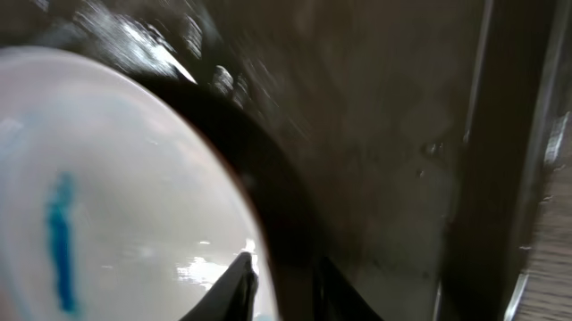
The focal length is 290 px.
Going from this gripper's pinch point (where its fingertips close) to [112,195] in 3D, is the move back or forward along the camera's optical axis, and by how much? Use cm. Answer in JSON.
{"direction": "forward", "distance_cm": 3.1}

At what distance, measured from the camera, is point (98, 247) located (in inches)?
5.29

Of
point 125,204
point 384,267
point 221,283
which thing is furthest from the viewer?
point 125,204

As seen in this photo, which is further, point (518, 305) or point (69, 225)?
point (69, 225)

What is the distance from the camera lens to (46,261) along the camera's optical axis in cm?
14.7

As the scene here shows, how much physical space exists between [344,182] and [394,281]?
39mm

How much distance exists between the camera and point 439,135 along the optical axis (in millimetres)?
88

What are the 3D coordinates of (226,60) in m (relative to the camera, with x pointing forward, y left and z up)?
(0.104, 0.020, 0.036)

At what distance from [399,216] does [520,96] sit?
49 mm

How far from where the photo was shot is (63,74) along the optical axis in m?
0.12

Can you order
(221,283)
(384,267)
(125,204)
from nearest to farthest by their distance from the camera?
(221,283)
(384,267)
(125,204)

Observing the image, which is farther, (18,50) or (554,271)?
(18,50)

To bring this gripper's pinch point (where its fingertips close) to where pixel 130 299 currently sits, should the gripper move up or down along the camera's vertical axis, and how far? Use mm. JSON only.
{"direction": "down", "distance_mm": 30}

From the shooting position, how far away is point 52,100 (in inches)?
4.80

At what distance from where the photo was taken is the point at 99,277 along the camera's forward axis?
0.14m

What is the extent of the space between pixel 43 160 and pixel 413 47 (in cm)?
16.1

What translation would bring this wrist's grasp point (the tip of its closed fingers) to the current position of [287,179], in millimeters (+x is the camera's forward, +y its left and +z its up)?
(10, -2, 28)

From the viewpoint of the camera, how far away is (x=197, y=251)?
11.8 centimetres

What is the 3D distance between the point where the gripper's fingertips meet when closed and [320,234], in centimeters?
1.8

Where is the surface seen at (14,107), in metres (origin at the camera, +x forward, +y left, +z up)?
(0.129, 0.121, 0.023)

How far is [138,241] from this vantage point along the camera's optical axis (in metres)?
0.13

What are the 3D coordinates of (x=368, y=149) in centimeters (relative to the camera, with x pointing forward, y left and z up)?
(9.5, -2.8, 0.3)

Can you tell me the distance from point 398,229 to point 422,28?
2.49 inches

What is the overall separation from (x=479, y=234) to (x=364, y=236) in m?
0.04

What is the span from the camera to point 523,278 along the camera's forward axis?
0.09 metres

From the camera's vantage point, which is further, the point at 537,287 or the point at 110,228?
the point at 110,228
